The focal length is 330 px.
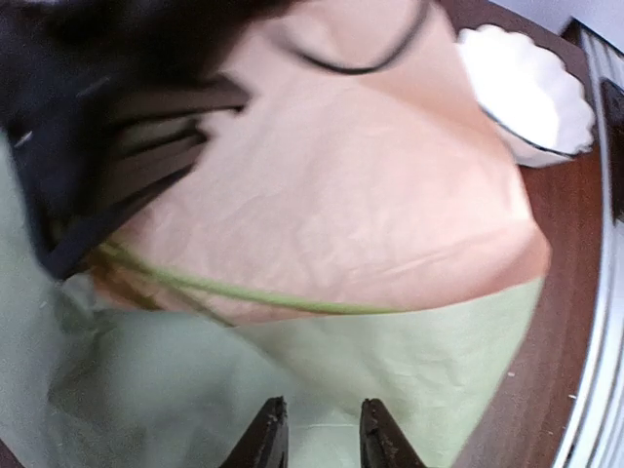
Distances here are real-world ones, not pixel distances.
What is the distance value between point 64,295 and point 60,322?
2.0 cm

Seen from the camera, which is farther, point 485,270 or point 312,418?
point 485,270

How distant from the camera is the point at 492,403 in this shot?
18.2 centimetres

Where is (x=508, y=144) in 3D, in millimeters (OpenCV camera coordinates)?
(138, -73, 206)

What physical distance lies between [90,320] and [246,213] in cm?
14.0

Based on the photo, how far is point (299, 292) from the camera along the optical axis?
0.201 metres

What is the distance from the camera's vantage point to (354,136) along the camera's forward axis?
0.754ft

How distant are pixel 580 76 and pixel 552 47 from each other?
0.160 feet

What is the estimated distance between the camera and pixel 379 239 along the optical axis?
21.1 centimetres

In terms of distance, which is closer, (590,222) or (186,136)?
(186,136)

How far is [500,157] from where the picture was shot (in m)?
0.220

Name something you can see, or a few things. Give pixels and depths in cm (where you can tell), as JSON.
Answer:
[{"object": "thin black cable", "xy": [353, 70]}, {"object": "green paper", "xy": [390, 370], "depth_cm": 18.4}]

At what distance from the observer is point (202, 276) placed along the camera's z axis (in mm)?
203

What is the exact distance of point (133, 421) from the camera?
17.4cm

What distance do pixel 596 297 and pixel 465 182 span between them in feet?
0.495

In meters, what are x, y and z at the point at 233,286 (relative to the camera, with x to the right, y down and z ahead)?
(-0.055, 0.027, 0.201)

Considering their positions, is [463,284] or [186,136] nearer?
[186,136]

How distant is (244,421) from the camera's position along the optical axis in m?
0.178
